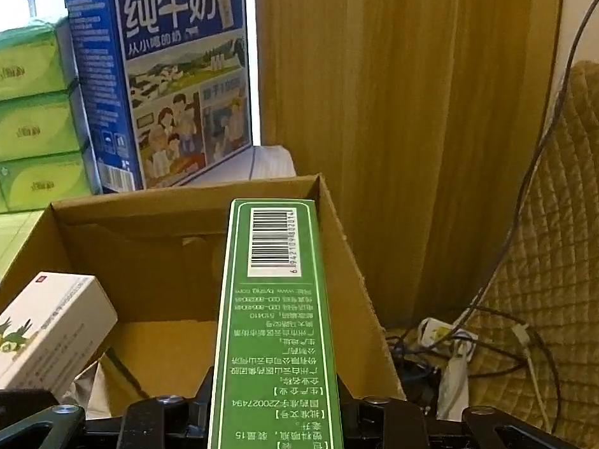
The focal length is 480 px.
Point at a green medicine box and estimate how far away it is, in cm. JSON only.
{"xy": [274, 423], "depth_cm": 9.3}
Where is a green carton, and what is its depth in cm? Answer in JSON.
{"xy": [23, 62], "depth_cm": 46.1}
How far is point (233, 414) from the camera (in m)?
0.095
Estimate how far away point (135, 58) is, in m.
0.480
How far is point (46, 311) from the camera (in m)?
0.185
